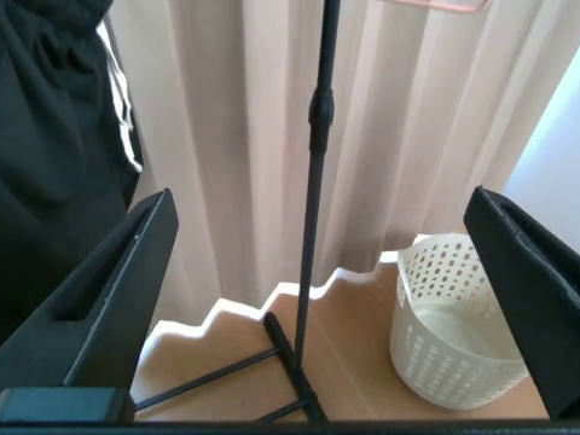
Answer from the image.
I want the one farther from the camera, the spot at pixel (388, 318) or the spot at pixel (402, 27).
spot at pixel (388, 318)
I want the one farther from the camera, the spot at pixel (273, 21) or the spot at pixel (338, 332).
spot at pixel (338, 332)
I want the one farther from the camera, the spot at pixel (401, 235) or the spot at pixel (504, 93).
spot at pixel (401, 235)
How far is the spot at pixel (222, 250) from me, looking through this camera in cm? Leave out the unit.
101.7
